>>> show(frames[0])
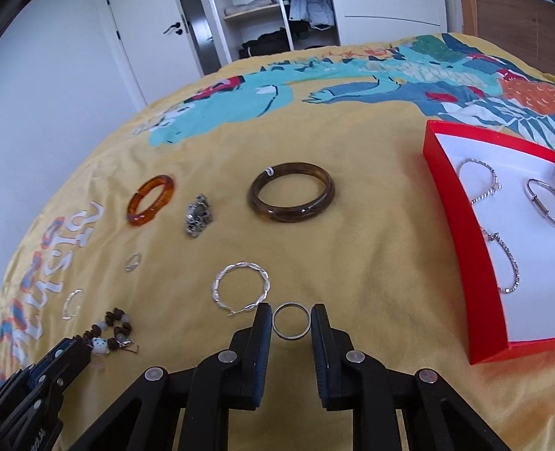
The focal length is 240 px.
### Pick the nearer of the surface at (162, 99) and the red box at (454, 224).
the red box at (454, 224)

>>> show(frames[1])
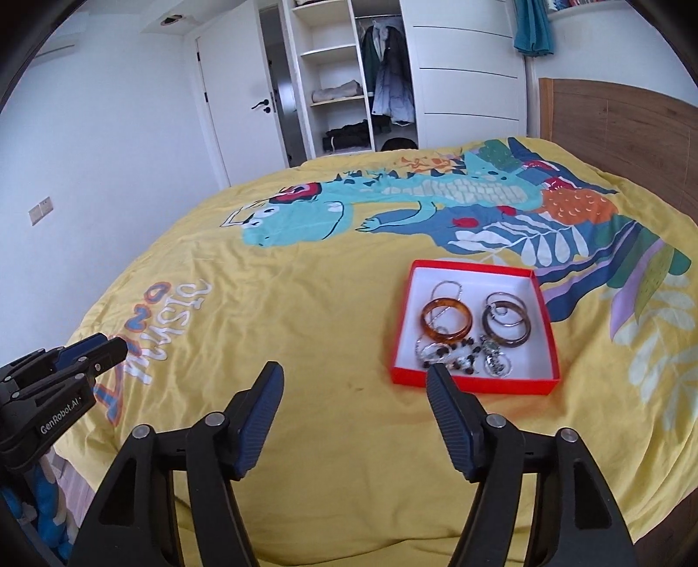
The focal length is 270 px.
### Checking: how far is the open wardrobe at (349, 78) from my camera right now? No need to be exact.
about 152 centimetres

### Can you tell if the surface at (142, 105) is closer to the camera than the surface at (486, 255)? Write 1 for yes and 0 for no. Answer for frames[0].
0

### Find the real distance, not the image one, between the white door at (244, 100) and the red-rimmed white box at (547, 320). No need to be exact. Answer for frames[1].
about 226 centimetres

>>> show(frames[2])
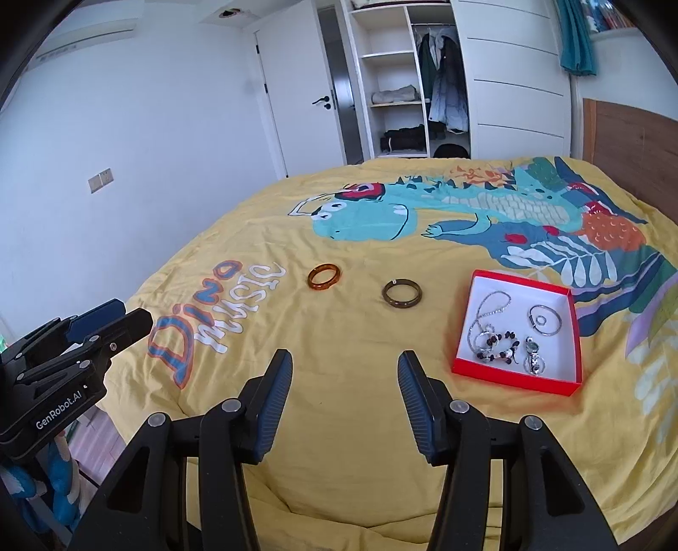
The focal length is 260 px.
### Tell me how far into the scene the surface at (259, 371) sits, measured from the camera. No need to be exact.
about 39 centimetres

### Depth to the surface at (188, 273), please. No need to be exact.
about 71 centimetres

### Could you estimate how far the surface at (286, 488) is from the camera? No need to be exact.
about 25 centimetres

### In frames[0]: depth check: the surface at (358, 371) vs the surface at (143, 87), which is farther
the surface at (143, 87)

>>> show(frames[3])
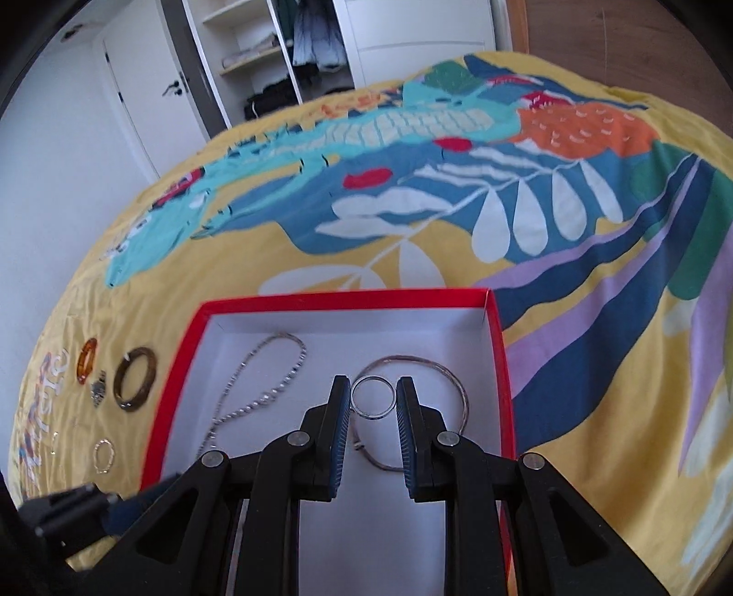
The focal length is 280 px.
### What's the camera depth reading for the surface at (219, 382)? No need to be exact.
about 19 centimetres

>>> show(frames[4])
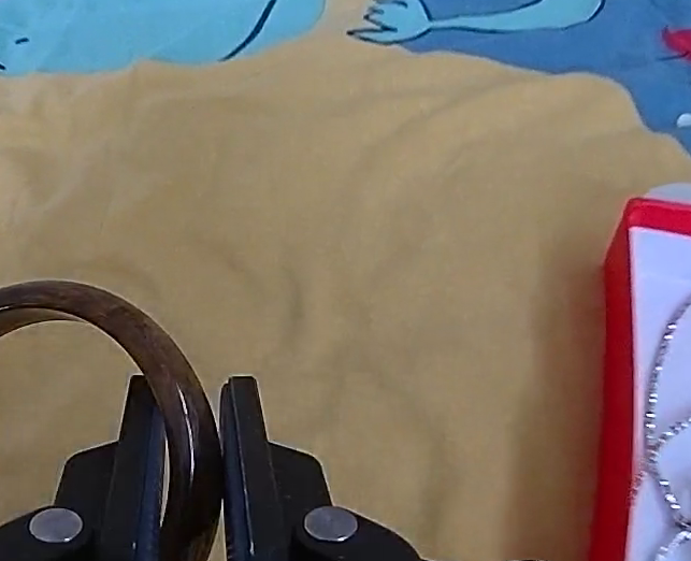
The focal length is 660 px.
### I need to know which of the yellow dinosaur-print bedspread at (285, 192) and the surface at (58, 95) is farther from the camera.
the surface at (58, 95)

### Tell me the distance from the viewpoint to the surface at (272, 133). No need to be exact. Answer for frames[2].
about 218 centimetres

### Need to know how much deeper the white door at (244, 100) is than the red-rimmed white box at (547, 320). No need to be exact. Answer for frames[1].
about 124 centimetres

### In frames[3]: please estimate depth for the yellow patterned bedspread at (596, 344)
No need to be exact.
about 14 centimetres

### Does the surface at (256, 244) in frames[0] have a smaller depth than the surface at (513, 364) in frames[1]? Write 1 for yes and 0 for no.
1

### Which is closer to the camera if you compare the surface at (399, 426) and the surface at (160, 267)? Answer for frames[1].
the surface at (399, 426)

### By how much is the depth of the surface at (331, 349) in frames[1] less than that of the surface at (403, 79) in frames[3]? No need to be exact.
41 centimetres

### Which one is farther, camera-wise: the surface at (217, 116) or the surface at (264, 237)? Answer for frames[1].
the surface at (217, 116)

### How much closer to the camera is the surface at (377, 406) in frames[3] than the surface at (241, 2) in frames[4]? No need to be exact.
28 centimetres

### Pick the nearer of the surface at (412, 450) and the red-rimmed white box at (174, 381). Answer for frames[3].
the surface at (412, 450)

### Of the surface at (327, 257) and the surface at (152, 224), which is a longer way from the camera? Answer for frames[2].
the surface at (152, 224)

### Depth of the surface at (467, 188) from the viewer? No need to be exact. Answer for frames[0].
about 16 centimetres

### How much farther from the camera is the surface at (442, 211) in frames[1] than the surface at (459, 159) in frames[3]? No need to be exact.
31 centimetres

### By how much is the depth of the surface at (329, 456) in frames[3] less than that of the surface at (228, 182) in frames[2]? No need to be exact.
185 centimetres

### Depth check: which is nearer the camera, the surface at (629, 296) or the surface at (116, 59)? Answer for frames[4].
the surface at (629, 296)

